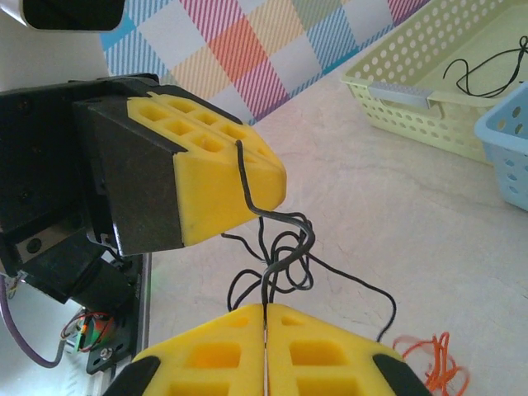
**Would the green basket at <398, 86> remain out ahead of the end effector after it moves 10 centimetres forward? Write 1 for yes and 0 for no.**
1

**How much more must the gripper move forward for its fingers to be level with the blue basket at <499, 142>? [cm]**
Approx. 14 centimetres.

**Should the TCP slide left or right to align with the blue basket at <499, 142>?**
Right.

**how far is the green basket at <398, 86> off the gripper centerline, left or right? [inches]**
Right: 5 inches.

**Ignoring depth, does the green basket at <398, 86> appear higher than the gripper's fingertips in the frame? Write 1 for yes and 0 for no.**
1.

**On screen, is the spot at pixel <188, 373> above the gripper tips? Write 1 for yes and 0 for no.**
0.

